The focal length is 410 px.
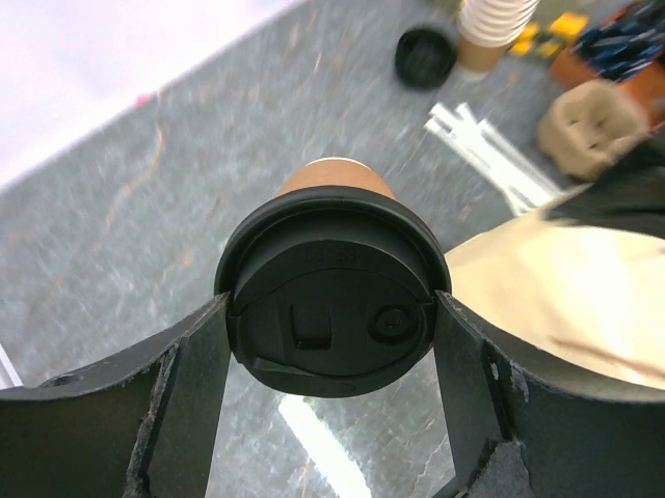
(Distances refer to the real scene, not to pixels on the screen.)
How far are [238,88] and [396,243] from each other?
0.596 metres

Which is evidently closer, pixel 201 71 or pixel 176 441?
pixel 176 441

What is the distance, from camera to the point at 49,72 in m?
0.531

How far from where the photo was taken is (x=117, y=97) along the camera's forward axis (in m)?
0.626

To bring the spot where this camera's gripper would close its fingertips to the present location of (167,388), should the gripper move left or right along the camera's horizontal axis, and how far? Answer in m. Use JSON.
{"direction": "left", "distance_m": 0.035}

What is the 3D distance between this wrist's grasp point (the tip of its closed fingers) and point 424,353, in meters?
0.039

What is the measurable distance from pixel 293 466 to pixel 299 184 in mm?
453

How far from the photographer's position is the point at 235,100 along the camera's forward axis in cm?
63.8

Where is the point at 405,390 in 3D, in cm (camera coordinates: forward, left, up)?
(52.5, -8.7, -18.1)

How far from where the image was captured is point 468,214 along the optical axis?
587 millimetres

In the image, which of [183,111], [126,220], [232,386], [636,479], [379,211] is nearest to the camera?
[636,479]

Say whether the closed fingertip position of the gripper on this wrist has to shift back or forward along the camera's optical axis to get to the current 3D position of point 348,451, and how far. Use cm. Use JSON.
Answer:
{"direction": "forward", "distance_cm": 35.7}

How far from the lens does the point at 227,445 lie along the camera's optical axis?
509mm

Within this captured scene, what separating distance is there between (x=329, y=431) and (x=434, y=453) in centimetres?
13.4

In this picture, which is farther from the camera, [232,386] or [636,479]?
[232,386]

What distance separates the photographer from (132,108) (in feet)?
2.085

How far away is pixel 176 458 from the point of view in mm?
92

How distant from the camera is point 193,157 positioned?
24.12 inches

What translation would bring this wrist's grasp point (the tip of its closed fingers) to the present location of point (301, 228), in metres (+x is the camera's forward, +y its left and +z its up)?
(-0.018, 0.010, 0.026)

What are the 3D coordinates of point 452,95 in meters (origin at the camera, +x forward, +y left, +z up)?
(0.638, -0.179, 0.243)

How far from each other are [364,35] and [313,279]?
0.650 meters

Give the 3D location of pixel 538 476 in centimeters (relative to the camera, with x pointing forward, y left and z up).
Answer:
(7.2, -3.6, -4.0)

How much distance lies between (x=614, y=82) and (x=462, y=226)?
30.8cm

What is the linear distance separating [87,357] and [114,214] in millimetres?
203

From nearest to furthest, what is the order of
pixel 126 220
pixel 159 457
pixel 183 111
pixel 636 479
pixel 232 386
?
pixel 636 479
pixel 159 457
pixel 232 386
pixel 126 220
pixel 183 111

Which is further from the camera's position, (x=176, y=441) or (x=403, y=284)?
(x=403, y=284)

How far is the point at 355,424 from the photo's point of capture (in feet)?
1.688
